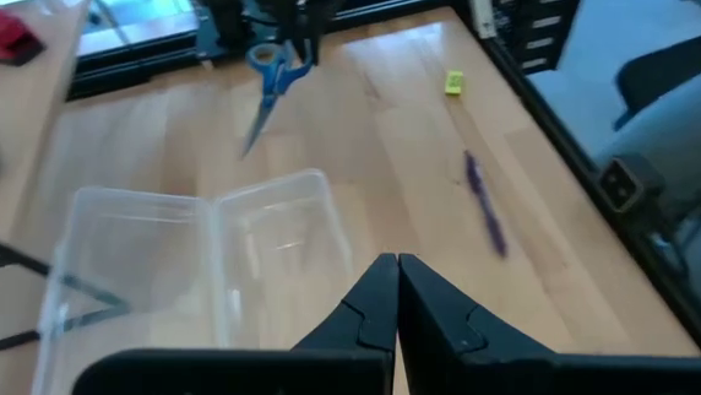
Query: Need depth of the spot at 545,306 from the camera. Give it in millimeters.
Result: Approximately 358 millimeters.
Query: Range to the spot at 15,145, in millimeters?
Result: Approximately 355 millimeters.
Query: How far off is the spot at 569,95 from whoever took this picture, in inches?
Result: Approximately 53.5 inches.
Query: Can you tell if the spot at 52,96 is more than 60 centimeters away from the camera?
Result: No.
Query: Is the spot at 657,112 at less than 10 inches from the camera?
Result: No.
